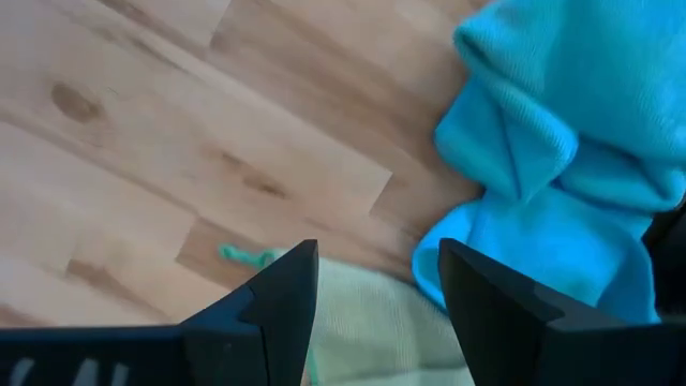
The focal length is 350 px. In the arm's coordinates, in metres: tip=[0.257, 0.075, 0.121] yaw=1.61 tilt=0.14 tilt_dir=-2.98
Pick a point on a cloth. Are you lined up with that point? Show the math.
Cloth: at (384, 339)
Where the gripper would land: (369, 178)
Offset right in the picture: about 0.010 m
Offset up in the picture: about -0.104 m
Picture right, in the arm's axes = (cos(yaw), sin(yaw)) = (cos(1.61), sin(1.61)) = (-0.039, 0.999)
Picture up, in the arm's axes = (-sin(yaw), cos(yaw)) = (-0.999, -0.039)
Move = offset right * picture right + offset up * picture up = 0.010 * (-0.039, 0.999) + (-0.104) * (-0.999, -0.039) = (0.104, 0.014) m
New position = tip + move = (0.257, 0.075) + (0.104, 0.014) = (0.361, 0.089) m
Length of the move = sqrt(0.104^2 + 0.014^2) = 0.105 m
Lined up (within 0.02 m)? 0.105 >= 0.02, so no
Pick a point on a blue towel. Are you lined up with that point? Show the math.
Blue towel: at (561, 130)
Where the gripper would land: (369, 178)
Offset right in the picture: about 0.109 m
Offset up in the picture: about 0.035 m
Picture right, in the arm's axes = (cos(yaw), sin(yaw)) = (cos(1.61), sin(1.61)) = (-0.039, 0.999)
Picture up, in the arm's axes = (-sin(yaw), cos(yaw)) = (-0.999, -0.039)
Move = offset right * picture right + offset up * picture up = 0.109 * (-0.039, 0.999) + 0.035 * (-0.999, -0.039) = (-0.039, 0.108) m
New position = tip + move = (0.257, 0.075) + (-0.039, 0.108) = (0.218, 0.183) m
Length of the move = sqrt((-0.039)^2 + 0.108^2) = 0.115 m
Lined up (within 0.02 m)? 0.115 >= 0.02, so no
